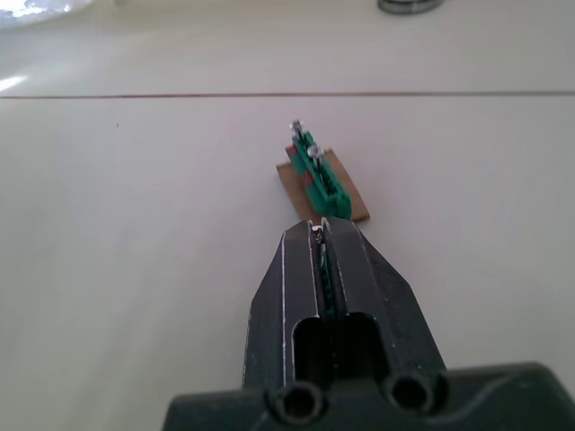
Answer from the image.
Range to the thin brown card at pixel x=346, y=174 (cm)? 14.2cm
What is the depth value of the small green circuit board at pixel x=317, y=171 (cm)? 12.9cm
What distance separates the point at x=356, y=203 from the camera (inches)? 5.3in
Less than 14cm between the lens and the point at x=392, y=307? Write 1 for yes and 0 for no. 1
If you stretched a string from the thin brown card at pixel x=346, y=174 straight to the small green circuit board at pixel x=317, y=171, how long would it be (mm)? 18mm
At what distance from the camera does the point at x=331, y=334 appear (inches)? 2.5in
